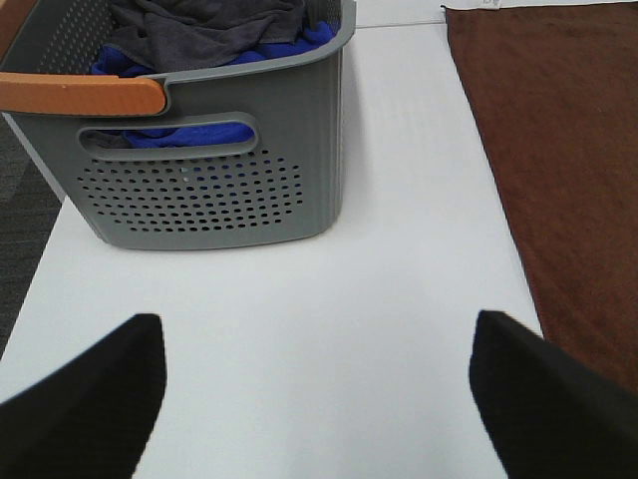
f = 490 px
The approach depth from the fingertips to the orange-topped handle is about 203 mm.
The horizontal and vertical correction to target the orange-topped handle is 138 mm to the left and 36 mm up.
